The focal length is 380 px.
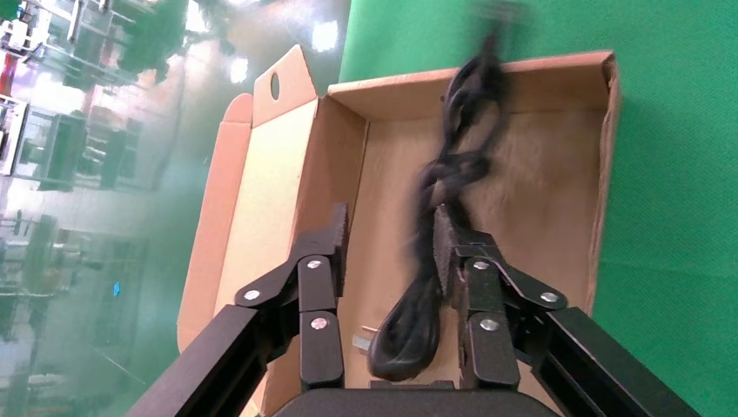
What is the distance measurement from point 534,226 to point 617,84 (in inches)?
3.21

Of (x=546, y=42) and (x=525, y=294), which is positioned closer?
(x=525, y=294)

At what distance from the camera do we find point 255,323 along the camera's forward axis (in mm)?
100

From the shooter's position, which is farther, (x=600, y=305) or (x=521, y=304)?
(x=600, y=305)

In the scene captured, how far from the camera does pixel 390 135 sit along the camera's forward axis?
0.286 m

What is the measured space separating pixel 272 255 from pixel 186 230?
23.9 cm

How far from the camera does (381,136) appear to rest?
29.1 centimetres

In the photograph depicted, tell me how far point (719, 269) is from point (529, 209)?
0.280 ft

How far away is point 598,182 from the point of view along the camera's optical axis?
19.8 centimetres

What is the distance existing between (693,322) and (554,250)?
0.065 m

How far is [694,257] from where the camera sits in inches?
6.78

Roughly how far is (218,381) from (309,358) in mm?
22

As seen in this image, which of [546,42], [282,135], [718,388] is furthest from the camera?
[282,135]

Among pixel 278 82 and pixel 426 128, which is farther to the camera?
pixel 278 82

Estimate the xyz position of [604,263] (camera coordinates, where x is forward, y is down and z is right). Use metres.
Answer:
(0.193, 0.026, 0.120)

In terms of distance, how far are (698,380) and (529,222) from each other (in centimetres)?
10.1

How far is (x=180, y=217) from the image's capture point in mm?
485

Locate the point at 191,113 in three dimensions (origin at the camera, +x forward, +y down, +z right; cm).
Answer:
(51.1, -13.6, -24.2)

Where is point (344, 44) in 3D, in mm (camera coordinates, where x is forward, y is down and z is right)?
(336, -150, -23)

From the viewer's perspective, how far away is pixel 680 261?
175 millimetres

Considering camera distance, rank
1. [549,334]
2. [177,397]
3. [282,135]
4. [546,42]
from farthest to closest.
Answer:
[282,135] → [546,42] → [549,334] → [177,397]

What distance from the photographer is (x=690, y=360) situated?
0.168 metres

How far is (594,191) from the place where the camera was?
0.198 meters
